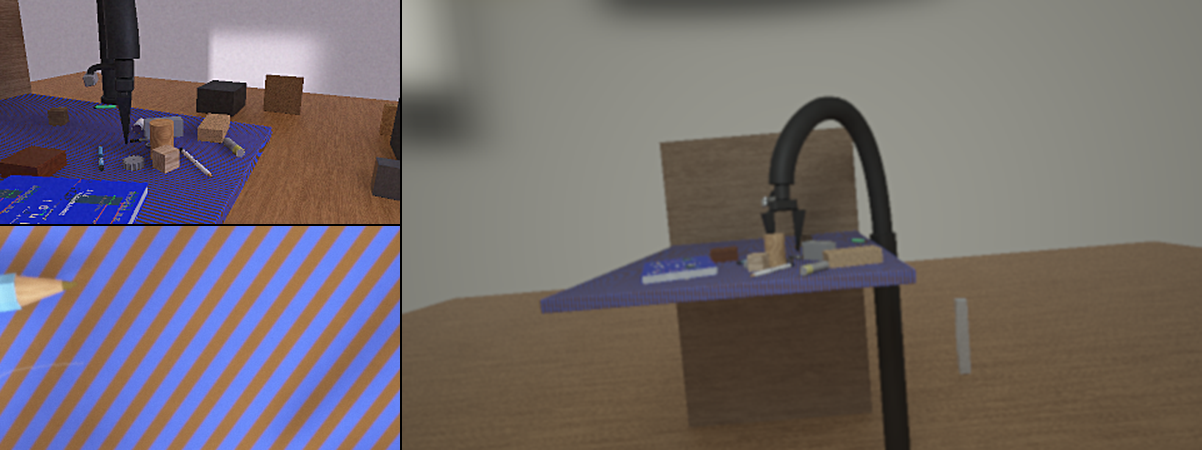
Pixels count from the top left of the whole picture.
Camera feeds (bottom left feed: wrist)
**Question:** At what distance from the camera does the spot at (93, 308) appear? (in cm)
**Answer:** 14.3

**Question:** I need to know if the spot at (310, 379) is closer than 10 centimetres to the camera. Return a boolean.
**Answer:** false

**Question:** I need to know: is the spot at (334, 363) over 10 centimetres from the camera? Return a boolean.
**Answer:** true

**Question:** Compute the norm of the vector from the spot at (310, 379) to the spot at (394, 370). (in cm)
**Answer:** 2.4

